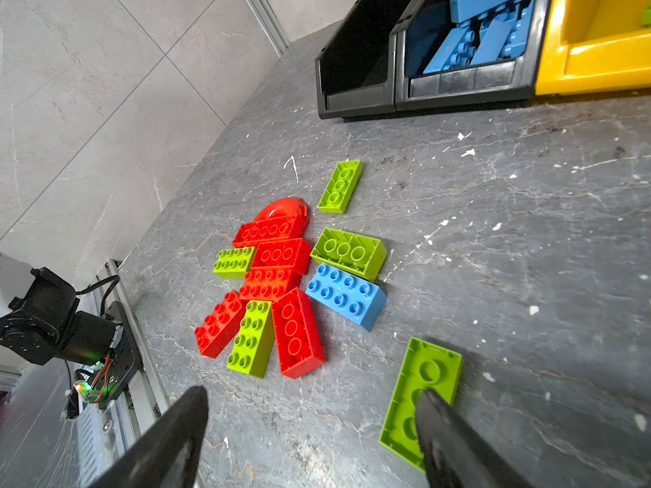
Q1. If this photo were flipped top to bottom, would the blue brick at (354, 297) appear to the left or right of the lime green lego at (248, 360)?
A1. right

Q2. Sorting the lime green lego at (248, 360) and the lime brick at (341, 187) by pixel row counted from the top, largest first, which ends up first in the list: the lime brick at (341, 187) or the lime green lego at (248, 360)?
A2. the lime green lego

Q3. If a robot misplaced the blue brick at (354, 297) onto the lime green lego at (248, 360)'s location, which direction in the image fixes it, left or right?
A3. right

